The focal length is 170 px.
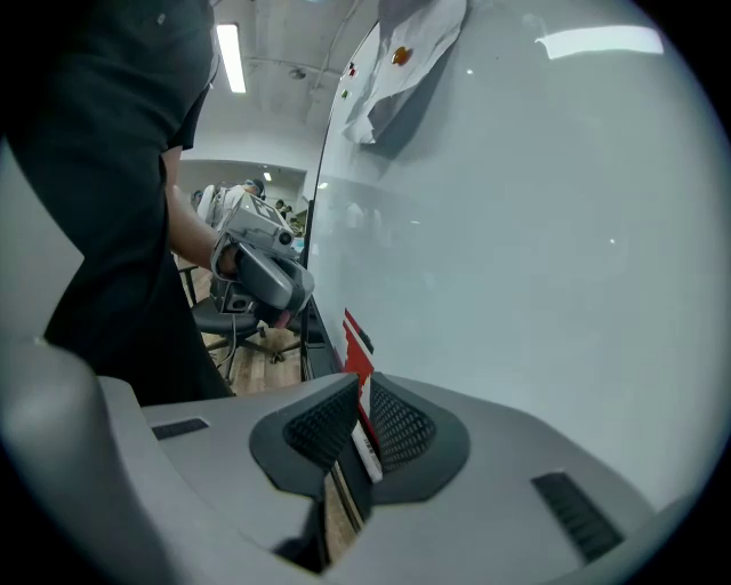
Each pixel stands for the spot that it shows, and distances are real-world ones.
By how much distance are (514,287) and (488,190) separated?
0.053 metres

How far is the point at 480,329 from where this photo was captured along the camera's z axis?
8.1 cm

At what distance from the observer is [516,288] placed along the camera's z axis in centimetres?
6.5

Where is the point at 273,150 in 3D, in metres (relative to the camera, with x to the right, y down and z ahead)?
(-1.753, -2.659, 2.485)

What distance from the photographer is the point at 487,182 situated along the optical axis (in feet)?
0.240

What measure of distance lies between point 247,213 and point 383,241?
0.163m

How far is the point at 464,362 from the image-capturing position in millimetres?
88

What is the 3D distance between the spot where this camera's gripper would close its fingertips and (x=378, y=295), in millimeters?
86

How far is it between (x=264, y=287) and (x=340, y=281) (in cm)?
14.8

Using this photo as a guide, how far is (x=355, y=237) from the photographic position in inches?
9.12

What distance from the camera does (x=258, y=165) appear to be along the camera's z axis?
2552 mm

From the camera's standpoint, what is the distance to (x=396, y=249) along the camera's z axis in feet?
0.489

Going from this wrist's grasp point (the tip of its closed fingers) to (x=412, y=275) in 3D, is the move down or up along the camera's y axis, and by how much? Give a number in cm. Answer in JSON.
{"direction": "up", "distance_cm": 6.5}

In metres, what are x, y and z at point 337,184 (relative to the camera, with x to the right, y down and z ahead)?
(-0.062, -0.226, 0.329)

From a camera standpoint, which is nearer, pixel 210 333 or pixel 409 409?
pixel 409 409

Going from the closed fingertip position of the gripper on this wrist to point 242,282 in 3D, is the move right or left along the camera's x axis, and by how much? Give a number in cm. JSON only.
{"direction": "left", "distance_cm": 12.1}

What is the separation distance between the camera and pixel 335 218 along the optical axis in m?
0.329

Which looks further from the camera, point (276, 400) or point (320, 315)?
point (320, 315)

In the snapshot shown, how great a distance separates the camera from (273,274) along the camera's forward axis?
0.463ft

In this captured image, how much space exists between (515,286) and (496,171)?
6.0cm

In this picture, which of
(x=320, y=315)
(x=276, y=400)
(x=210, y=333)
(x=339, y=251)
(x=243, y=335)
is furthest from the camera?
(x=243, y=335)

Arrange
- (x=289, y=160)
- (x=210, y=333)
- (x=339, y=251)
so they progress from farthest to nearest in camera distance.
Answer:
1. (x=289, y=160)
2. (x=210, y=333)
3. (x=339, y=251)

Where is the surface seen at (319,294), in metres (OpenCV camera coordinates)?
(-0.121, 0.007, 0.432)

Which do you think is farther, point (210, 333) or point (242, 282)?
point (210, 333)

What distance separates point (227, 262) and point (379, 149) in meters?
0.232

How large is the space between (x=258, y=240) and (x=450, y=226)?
0.695 feet

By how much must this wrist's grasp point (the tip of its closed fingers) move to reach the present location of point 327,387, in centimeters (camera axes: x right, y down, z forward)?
(-1.4, -0.2, -2.3)
